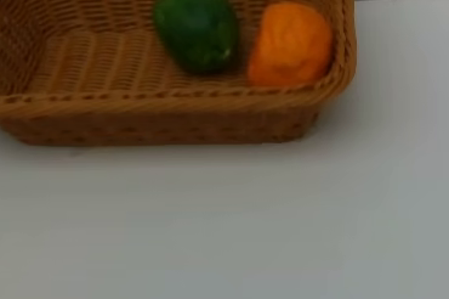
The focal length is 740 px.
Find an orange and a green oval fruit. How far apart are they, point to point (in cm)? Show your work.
Orange: at (293, 48), depth ≈ 55.7 cm
Green oval fruit: at (195, 20), depth ≈ 59.9 cm
Offset in the image plane ≈ 8.2 cm
Depth offset = 59.9 - 55.7 = 4.2 cm
Total distance = sqrt(offset in the image plane^2 + depth offset^2) = sqrt(8.2^2 + 4.2^2) = 9.2 cm
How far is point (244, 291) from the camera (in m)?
0.483
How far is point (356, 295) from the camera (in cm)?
47.4
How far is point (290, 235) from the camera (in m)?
0.512
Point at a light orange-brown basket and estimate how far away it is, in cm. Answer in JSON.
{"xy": [61, 60], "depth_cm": 66.6}
